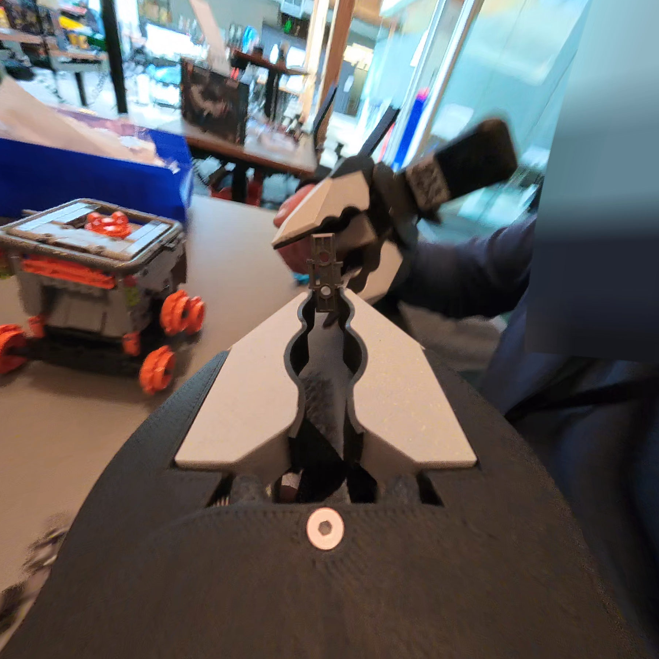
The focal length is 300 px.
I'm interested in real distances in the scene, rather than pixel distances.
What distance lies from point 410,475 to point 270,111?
9.379ft

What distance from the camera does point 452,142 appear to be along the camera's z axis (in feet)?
0.697

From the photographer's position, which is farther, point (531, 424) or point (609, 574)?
point (531, 424)

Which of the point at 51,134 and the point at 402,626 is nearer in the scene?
the point at 402,626

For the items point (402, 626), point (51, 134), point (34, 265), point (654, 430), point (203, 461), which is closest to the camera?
point (402, 626)

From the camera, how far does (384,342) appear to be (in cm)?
9.9

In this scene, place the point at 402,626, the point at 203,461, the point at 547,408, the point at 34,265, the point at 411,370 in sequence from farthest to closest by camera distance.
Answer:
the point at 547,408, the point at 34,265, the point at 411,370, the point at 203,461, the point at 402,626

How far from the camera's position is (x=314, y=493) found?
0.231 m

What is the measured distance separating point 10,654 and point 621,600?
1.068 ft

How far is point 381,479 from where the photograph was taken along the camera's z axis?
73mm

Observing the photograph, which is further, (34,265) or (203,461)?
(34,265)

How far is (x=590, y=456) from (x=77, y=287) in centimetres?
41.0

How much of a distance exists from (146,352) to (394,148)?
530.5 cm

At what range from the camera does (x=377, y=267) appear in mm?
207

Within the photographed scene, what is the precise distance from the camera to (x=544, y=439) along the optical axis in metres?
0.274

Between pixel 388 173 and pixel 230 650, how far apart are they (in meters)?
0.268

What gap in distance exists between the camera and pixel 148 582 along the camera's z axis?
44 mm

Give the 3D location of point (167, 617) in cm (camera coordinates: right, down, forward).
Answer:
(-2.2, 3.9, 4.1)

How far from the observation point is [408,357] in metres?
0.092

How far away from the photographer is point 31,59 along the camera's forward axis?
6.417ft

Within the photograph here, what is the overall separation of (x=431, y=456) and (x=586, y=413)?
0.932 ft

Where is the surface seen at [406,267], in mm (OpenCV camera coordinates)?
(63, -51, 241)

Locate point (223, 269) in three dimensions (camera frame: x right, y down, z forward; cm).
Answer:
(-15.4, -8.8, 42.9)
